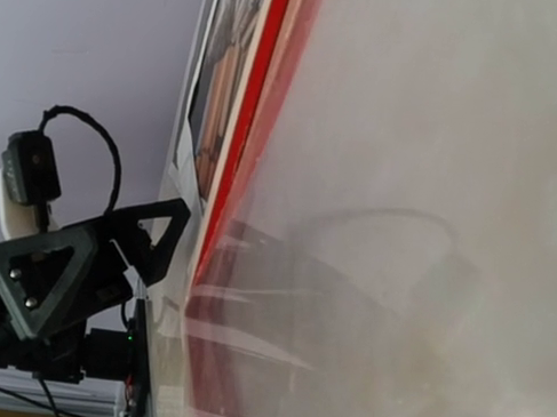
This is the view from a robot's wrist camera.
### 33 inches: is the point at column 10, row 298 farther than that from the camera?
[A] Yes [B] No
[B]

### How much distance separates the camera from the point at column 355, row 19?
[A] 4.1 inches [B] 6.0 inches [C] 2.9 inches [D] 8.7 inches
[D]

### Does the point at column 399, row 387 sit beyond the 2.4 inches mark from the camera?
[A] No [B] Yes
[B]

### Identify the one closer to the camera: the point at column 460, row 75 or the point at column 265, row 107.
[A] the point at column 460, row 75 [B] the point at column 265, row 107
[A]

### Range to the point at column 325, row 49?
[A] 9.8 inches [B] 2.6 inches [C] 19.1 inches [D] 5.0 inches
[A]

### What's the depth of the point at column 6, row 72 in this frame?
[A] 15.6 inches [B] 30.3 inches
[B]

### distance from the point at column 355, row 19 to the point at column 6, row 72?
[A] 53.1 inches [B] 27.4 inches [C] 14.1 inches
[B]

